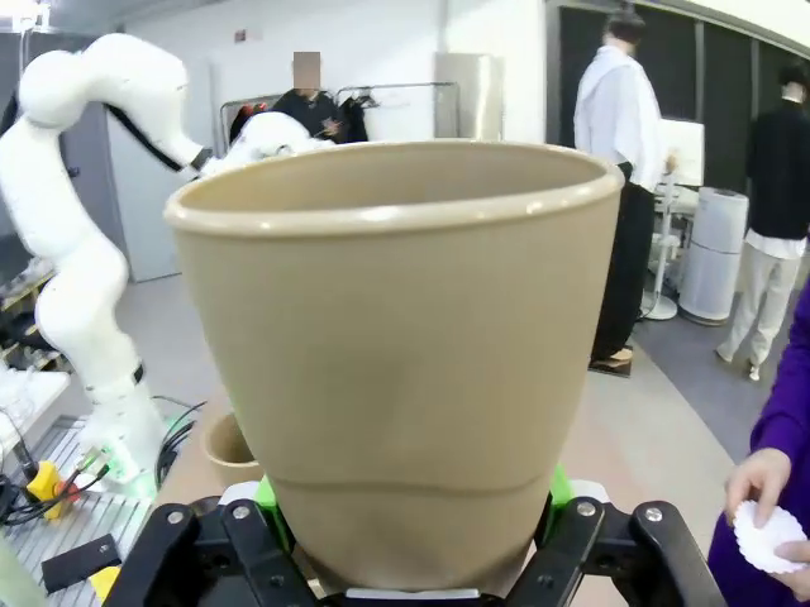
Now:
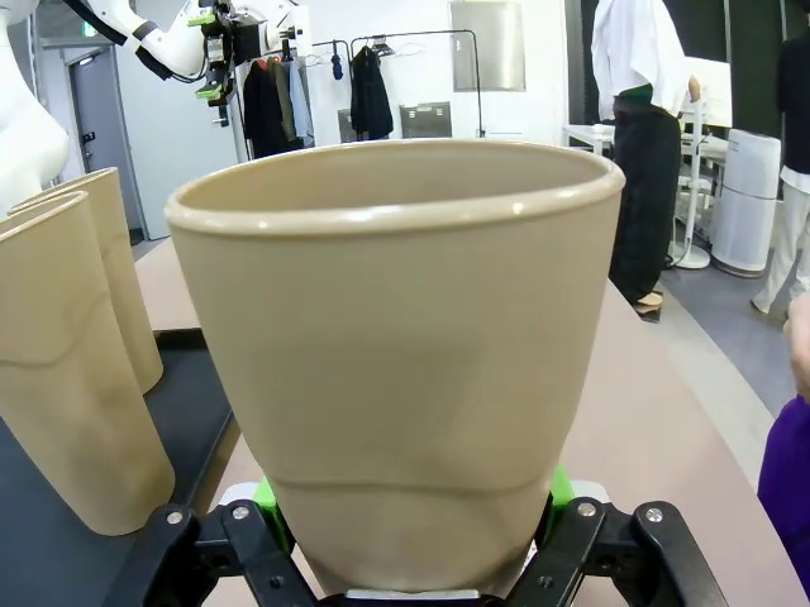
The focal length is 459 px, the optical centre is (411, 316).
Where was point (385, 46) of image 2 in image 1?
[369, 98]
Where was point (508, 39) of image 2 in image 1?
[487, 91]
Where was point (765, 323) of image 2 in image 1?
[728, 371]
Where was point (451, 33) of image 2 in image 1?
[433, 86]
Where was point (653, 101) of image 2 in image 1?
[633, 180]
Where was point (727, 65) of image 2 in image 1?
[699, 126]
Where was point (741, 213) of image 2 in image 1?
[707, 267]
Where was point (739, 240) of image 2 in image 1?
[705, 291]
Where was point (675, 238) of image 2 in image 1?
[646, 287]
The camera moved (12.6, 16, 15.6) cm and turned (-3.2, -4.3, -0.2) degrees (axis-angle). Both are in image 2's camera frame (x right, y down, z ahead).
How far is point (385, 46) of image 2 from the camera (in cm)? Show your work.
Match in image 1: (369, 98)
Lens distortion: too large to triangulate
Depth by eye ≈ 324.2 cm
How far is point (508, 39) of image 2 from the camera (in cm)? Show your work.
Match in image 1: (487, 91)
Lens distortion: too large to triangulate
Depth by eye ≈ 326.0 cm
